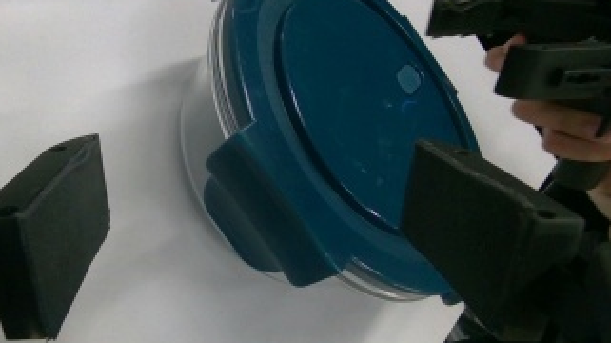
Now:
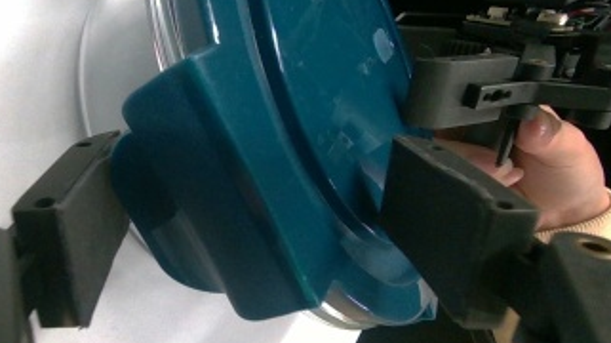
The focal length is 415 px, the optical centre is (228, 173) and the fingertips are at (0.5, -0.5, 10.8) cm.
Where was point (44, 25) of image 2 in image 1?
[153, 111]
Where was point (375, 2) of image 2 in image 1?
[402, 44]
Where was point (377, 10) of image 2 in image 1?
[404, 50]
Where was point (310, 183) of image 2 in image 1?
[332, 194]
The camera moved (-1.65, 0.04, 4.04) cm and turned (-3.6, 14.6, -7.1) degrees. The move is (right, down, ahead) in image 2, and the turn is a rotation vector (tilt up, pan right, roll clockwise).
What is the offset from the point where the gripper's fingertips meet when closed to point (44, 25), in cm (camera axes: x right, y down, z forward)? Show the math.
In image 1: (153, 111)
Lens distortion: small
With the camera's turn undone = (153, 111) rotated by (3.6, -14.6, 7.1) degrees = (45, 61)
Shift in y = 61 - 25 = 36 px
Pixels from centre = 61 - 173 = -112 px
Depth = (focal length * move down - pixels from centre * move ahead) / shift = (415 * 0.04 - (-112) * 4.04) / 36 = (16.6 - (-452.48)) / 36 = 469.08 / 36 = 13.0 cm
Right of the camera = (x - centre x) * depth / focal length = (44 - 228) * 13.0 / 415 = -5.8 cm
Down from the camera = (y - centre y) * depth / focal length = (25 - 173) * 13.0 / 415 = -4.6 cm
From the fingertips = (right, down, depth) - fingertips = (-5.8, -4.6, 13.0) - (0.5, -0.5, 10.8) = (-6.3, -4.1, 2.2) cm
If I closed now, would that point be between the fingertips? no
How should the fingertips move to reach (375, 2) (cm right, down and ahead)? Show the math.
In image 1: (402, 44)
Lens distortion: small
With the camera's turn undone = (402, 44) rotated by (3.6, -14.6, 7.1) degrees = (305, 41)
Shift in x = 305 - 375 = -70 px
Pixels from centre = 305 - 228 = 77 px
Depth = (focal length * move right - pixels from centre * move ahead) / shift = (415 * (-1.65) - 77 * 4.04) / (-70) = (-684.75 - 311.08) / (-70) = -995.83 / (-70) = 14.2 cm
Right of the camera = (x - centre x) * depth / focal length = (375 - 228) * 14.2 / 415 = 5.0 cm
Down from the camera = (y - centre y) * depth / focal length = (2 - 173) * 14.2 / 415 = -5.9 cm
From the fingertips = (right, down, depth) - fingertips = (5.0, -5.9, 14.2) - (0.5, -0.5, 10.8) = (4.5, -5.4, 3.4) cm
If I closed now, would that point be between the fingertips? no
